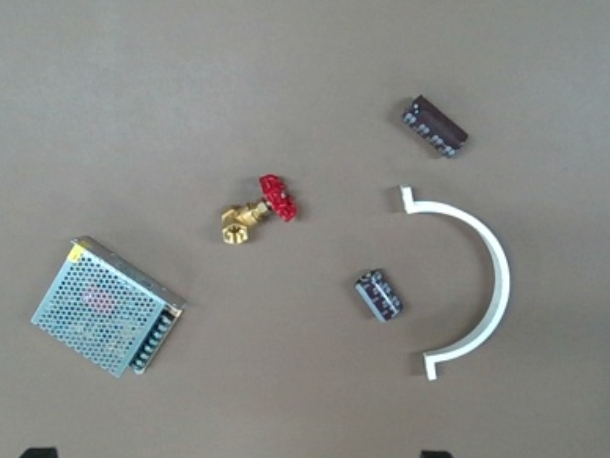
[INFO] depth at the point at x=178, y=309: 62.5 centimeters
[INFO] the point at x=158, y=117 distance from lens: 61.6 centimeters
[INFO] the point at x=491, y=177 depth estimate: 61.6 centimeters
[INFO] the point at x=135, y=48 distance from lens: 60.8 centimeters
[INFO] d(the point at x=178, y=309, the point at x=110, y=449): 19.1 centimeters
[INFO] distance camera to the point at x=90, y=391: 65.8 centimeters
